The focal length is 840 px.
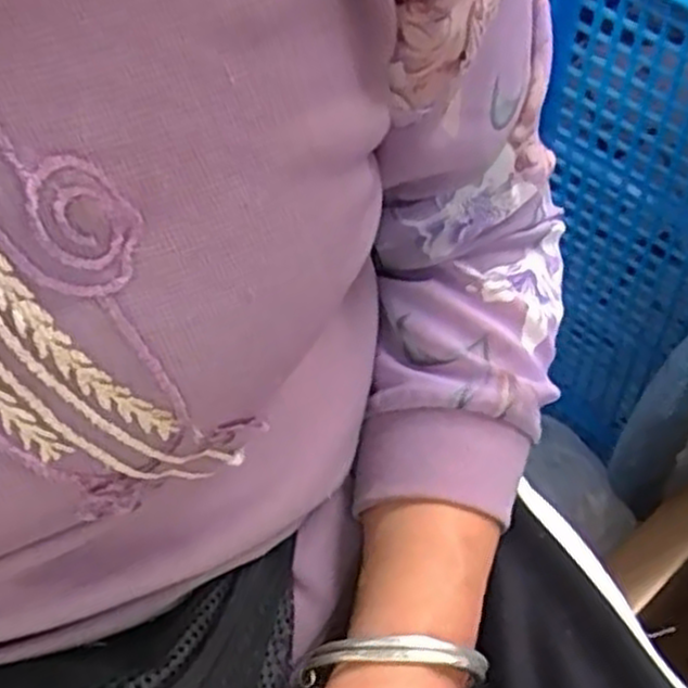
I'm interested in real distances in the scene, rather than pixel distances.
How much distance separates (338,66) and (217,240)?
0.202 feet

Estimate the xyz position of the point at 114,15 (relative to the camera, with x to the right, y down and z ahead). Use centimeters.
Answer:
(-4.6, -6.7, 19.7)

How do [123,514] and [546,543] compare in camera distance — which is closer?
[123,514]

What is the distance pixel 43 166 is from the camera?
7.90 inches

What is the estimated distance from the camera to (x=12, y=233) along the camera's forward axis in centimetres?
20.0

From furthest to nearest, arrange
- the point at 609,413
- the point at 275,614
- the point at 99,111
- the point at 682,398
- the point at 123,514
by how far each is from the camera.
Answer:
the point at 609,413 → the point at 682,398 → the point at 275,614 → the point at 123,514 → the point at 99,111

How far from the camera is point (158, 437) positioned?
233mm

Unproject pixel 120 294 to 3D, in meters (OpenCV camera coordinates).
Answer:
(-0.051, -0.010, 0.211)

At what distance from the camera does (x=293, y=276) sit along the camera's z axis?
232mm

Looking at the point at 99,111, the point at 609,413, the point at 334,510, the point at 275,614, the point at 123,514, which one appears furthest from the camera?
the point at 609,413

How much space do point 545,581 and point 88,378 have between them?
0.227 m

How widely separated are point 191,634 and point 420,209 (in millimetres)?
182

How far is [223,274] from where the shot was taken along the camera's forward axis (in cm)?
22.1

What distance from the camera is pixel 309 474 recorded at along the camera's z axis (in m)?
0.318

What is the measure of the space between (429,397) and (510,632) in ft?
0.347

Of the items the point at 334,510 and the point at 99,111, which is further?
the point at 334,510

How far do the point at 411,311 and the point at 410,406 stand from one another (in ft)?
0.143

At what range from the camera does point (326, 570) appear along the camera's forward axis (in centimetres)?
34.1

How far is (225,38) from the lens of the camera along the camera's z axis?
0.207 metres

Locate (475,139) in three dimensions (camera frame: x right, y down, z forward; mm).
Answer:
(47, -70, 302)

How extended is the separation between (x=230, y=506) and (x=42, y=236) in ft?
0.407

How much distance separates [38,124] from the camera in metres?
0.198
